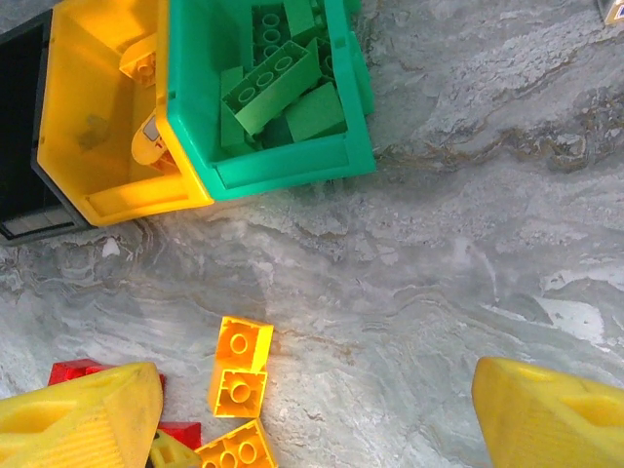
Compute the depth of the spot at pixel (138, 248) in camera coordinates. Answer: 33.9 cm.
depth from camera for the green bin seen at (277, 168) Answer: 25.3 cm.
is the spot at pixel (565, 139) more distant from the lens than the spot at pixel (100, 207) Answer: No.
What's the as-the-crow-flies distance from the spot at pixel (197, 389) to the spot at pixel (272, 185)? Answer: 16.8 cm.
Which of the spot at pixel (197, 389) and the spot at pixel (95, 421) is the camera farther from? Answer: The spot at pixel (197, 389).
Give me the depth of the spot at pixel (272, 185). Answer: 26.1 cm.
